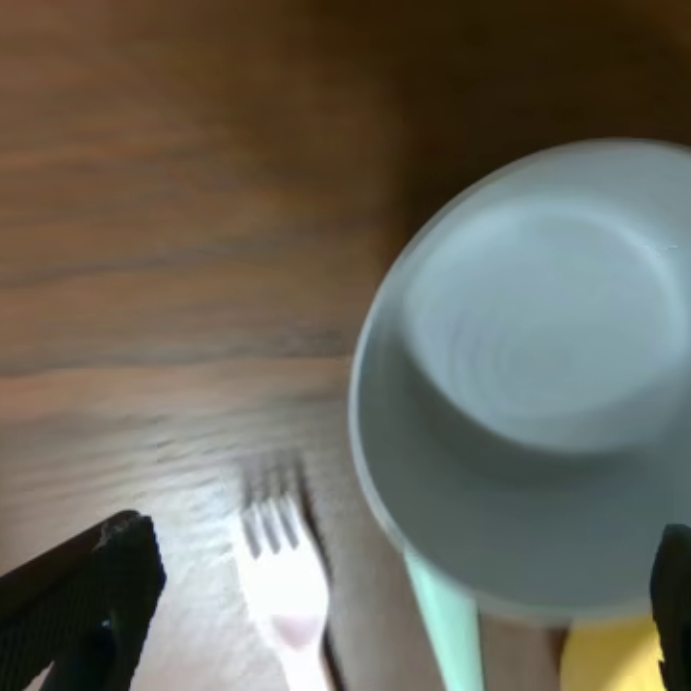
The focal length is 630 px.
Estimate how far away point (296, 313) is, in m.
0.186
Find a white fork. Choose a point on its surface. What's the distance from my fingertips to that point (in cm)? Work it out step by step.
Where the fingertips would meet: pixel (396, 571), depth: about 9.5 cm
White fork: pixel (281, 572), depth: about 20.0 cm
Forward = object depth - fingertip depth = 20.0 - 9.5 = 10.5 cm
Right of the fingertips: about -3.7 cm
Down from the fingertips: about 3.9 cm
Straight-line distance = sqrt(forward^2 + right^2 + down^2) = sqrt(10.5^2 + (-3.7)^2 + 3.9^2) = 11.8 cm
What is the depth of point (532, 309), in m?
0.192
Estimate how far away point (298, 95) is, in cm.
17.3
